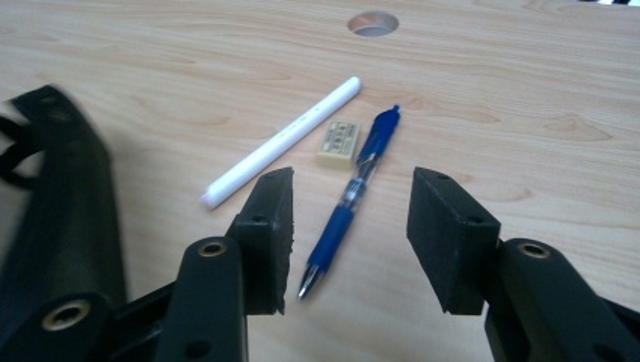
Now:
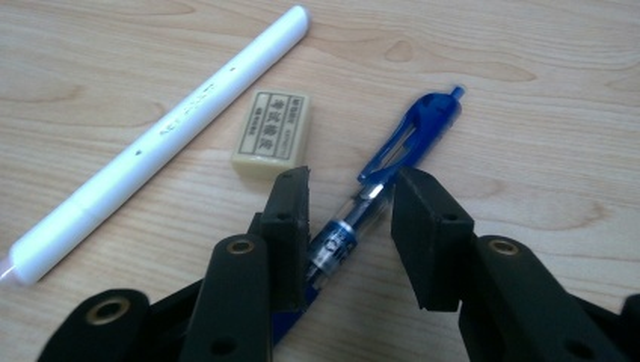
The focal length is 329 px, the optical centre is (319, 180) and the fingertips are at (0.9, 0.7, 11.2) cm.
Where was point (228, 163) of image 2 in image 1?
[312, 159]
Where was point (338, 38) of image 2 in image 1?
[378, 95]
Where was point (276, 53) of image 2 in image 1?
[341, 102]
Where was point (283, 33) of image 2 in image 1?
[345, 91]
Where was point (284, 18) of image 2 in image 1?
[346, 83]
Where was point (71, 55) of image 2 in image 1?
[221, 100]
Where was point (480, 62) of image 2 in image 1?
[465, 111]
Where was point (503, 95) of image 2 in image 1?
[477, 130]
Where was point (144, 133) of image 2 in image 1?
[265, 142]
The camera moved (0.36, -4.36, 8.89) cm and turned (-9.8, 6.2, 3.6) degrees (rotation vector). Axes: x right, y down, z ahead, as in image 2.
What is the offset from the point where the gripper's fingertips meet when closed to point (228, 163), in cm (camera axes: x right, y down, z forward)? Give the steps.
Same point in image 1: (312, 159)
Lens distortion: small
With the camera's turn undone = (312, 159) rotated by (9.8, -6.2, -3.6) degrees = (272, 103)
Shift in y = 103 - 163 = -60 px
Pixels from centre = 103 - 180 = -77 px
Depth = (focal length * move down - pixels from centre * move ahead) / shift = (329 * (-4.36) - (-77) * 8.89) / (-60) = (-1434.44 - (-684.53)) / (-60) = -749.91 / (-60) = 12.5 cm
Right of the camera = (x - centre x) * depth / focal length = (228 - 319) * 12.5 / 329 = -3.5 cm
Down from the camera = (y - centre y) * depth / focal length = (163 - 180) * 12.5 / 329 = -0.6 cm
Offset = (right, down, depth) - fingertips = (-3.5, -0.6, 12.5) - (0.9, 0.7, 11.2) = (-4.4, -1.3, 1.3) cm
If I closed now, would that point be between the fingertips? no
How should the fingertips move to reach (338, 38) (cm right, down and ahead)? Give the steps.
Same point in image 1: (378, 95)
Lens distortion: small
With the camera's turn undone = (378, 95) rotated by (9.8, -6.2, -3.6) degrees = (337, 30)
Shift in y = 30 - 38 = -8 px, too small to triangulate
Depth by eye ≈ 15.3 cm
Right of the camera = (x - centre x) * depth / focal length = (338 - 319) * 15.3 / 329 = 0.9 cm
Down from the camera = (y - centre y) * depth / focal length = (38 - 180) * 15.3 / 329 = -6.6 cm
Offset = (right, down, depth) - fingertips = (0.9, -6.6, 15.3) - (0.9, 0.7, 11.2) = (0.0, -7.3, 4.1) cm
If I closed now, would that point be between the fingertips? no
